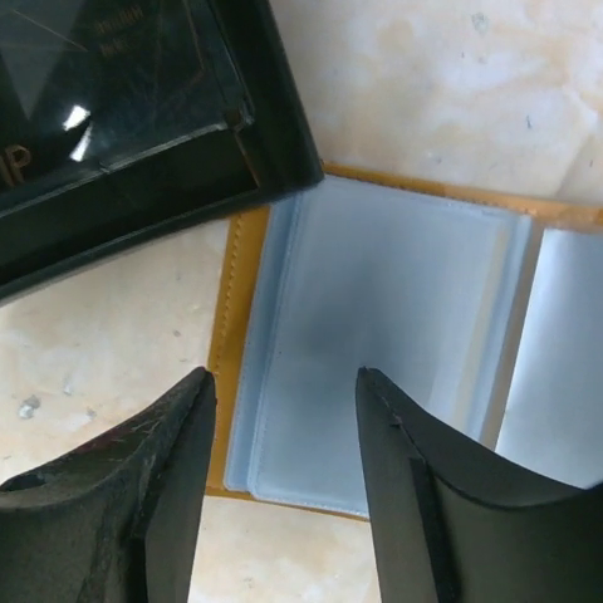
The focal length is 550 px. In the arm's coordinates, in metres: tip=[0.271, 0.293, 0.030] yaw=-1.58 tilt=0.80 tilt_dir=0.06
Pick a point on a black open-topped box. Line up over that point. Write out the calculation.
Black open-topped box: pixel (10, 135)
Going straight down, the gripper lands at: (291, 371)
Offset right in the image: about -0.084 m
Offset up in the image: about 0.069 m
Image right, in the arm's axes = (cos(yaw), sin(yaw)) = (cos(-1.58), sin(-1.58)) = (-0.009, -1.000)
Image up, in the arm's axes = (-sin(yaw), cos(yaw)) = (1.000, -0.009)
Move = offset right * image right + offset up * image up = -0.084 * (-0.009, -1.000) + 0.069 * (1.000, -0.009) = (0.070, 0.083) m
Target = tip + move = (0.271, 0.293) + (0.070, 0.083) = (0.341, 0.376) m
Distance to move = sqrt(0.070^2 + 0.083^2) = 0.109 m
Lined up already (within 0.02 m)? 0.109 >= 0.02, so no
